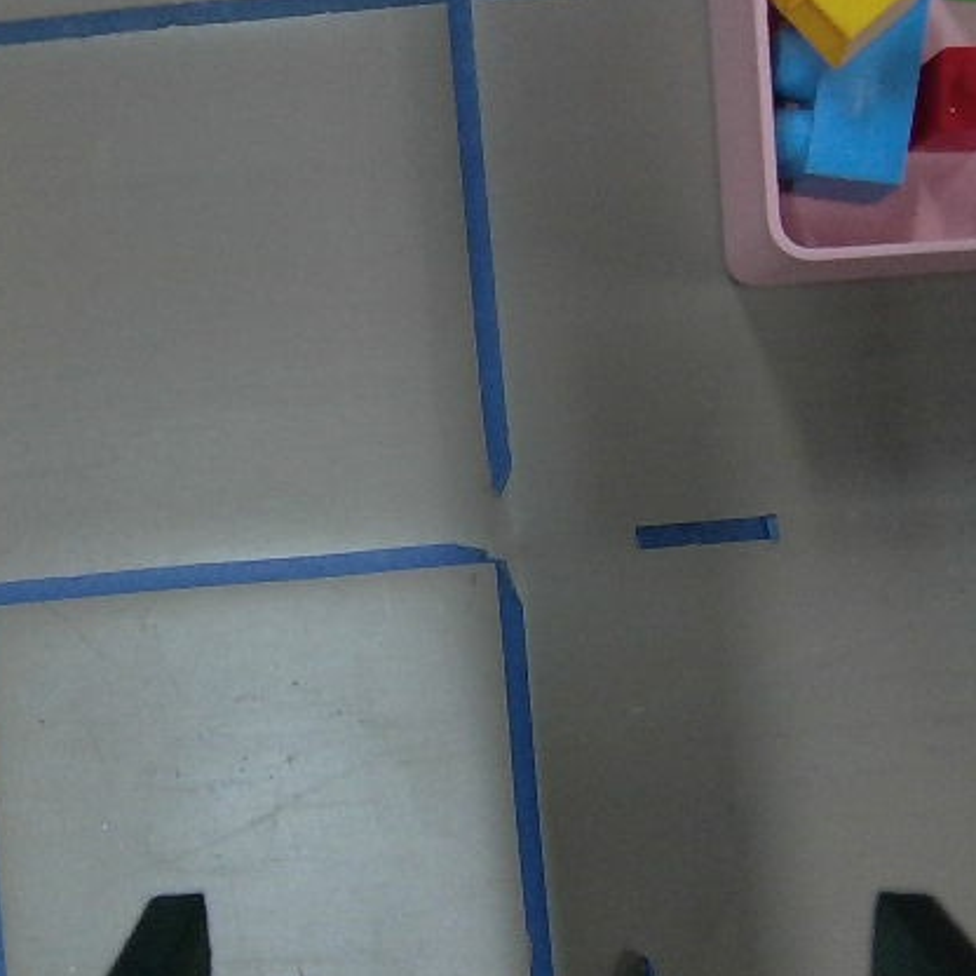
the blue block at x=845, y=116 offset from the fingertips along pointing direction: 28.8 centimetres.
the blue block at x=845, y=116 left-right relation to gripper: Right.
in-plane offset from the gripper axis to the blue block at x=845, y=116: Right: 13.4 centimetres, up: 18.4 centimetres.
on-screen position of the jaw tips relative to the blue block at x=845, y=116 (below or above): Below.
